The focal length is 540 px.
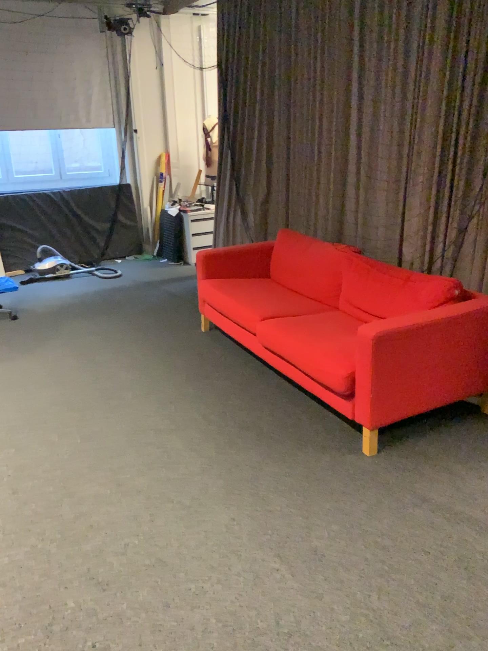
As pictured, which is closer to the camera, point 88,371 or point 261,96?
point 88,371

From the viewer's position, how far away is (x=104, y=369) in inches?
142

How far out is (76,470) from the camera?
253 centimetres

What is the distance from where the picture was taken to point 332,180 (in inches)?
164

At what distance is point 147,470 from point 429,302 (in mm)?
1626

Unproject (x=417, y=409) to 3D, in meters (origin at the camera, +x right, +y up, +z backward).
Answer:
(0.85, -0.44, -2.64)

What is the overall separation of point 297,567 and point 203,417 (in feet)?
3.85

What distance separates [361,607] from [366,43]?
11.0 feet

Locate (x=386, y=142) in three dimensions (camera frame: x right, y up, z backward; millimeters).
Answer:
(949, 1164, -3582)

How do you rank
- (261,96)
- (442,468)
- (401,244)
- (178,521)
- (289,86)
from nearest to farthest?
(178,521)
(442,468)
(401,244)
(289,86)
(261,96)

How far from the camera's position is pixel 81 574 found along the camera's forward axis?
6.33ft

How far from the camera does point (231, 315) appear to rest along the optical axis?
12.0ft

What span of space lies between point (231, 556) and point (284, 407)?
1.17 metres

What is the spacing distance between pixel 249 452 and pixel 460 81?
2.29 meters

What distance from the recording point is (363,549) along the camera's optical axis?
201 cm

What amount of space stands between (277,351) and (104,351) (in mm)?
1424

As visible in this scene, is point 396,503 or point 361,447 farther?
point 361,447

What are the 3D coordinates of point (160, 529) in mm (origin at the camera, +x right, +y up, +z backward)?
(-328, -835, -2146)

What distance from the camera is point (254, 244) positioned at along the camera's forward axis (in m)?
4.34

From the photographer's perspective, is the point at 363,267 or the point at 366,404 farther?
the point at 363,267

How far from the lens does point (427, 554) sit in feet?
6.47

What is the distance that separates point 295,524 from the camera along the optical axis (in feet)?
7.06

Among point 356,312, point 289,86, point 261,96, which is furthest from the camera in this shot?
point 261,96
